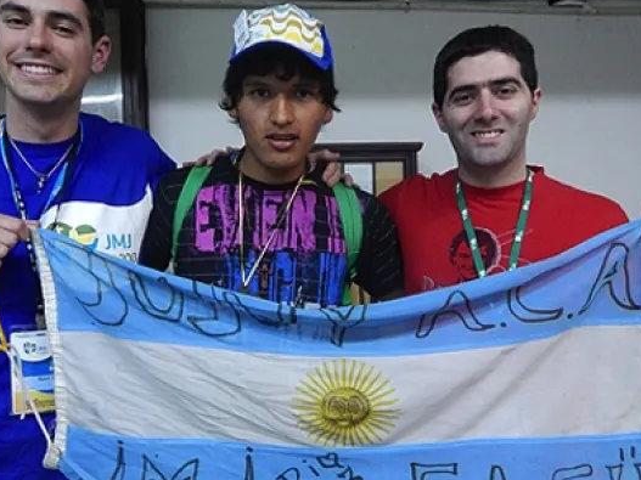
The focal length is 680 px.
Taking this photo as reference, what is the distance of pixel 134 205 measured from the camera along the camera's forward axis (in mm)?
1258

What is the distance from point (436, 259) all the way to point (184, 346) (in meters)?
0.52

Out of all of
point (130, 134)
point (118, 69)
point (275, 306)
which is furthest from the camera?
point (118, 69)

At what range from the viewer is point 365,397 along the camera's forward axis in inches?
45.8

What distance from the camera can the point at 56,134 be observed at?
4.02 ft

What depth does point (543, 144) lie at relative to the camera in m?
3.12

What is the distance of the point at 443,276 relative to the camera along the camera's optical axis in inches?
52.4

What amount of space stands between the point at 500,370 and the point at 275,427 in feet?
1.31

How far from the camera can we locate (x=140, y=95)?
271 cm

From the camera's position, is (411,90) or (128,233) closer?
(128,233)

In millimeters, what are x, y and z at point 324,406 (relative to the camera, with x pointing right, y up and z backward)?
(6, -286, -1165)

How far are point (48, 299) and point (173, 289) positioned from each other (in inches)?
8.2

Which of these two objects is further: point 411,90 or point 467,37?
point 411,90

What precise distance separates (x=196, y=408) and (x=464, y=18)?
2.39 m

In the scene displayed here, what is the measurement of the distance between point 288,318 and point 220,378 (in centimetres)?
16

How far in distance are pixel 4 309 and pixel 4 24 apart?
497 millimetres

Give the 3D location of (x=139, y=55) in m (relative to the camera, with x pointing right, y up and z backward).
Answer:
(-0.72, 0.74, -2.69)

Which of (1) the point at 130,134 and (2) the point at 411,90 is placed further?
(2) the point at 411,90

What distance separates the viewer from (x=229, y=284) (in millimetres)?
1232

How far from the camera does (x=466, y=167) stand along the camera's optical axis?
1.41m

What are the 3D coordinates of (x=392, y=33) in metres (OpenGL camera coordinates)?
(0.31, 0.90, -2.97)

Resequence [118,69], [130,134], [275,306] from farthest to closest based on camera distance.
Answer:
[118,69] > [130,134] > [275,306]

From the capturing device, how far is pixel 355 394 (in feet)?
3.82
